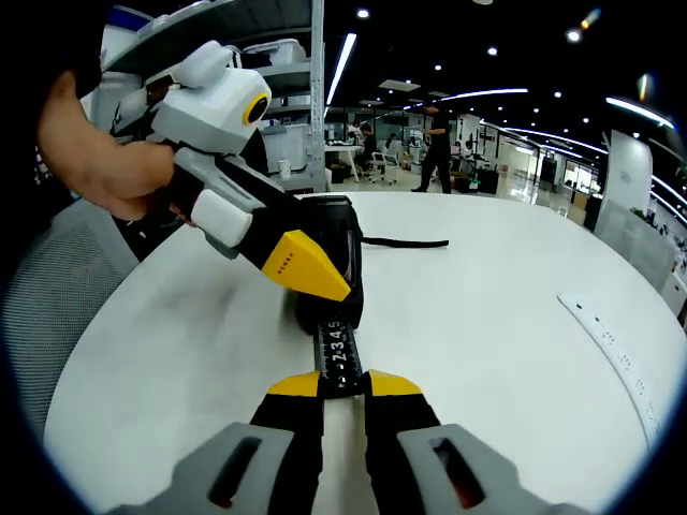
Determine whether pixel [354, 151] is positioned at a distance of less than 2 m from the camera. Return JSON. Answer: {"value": false}
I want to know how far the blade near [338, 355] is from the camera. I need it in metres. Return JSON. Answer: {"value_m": 0.13}
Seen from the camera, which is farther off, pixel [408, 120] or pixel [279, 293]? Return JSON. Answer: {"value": "pixel [408, 120]"}
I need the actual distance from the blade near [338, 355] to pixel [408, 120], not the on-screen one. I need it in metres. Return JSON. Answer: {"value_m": 6.53}
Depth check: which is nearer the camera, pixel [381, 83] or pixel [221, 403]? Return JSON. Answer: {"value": "pixel [221, 403]"}
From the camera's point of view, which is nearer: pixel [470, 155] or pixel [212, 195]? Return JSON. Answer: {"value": "pixel [212, 195]"}
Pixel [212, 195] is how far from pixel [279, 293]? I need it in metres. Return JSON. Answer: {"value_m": 0.12}
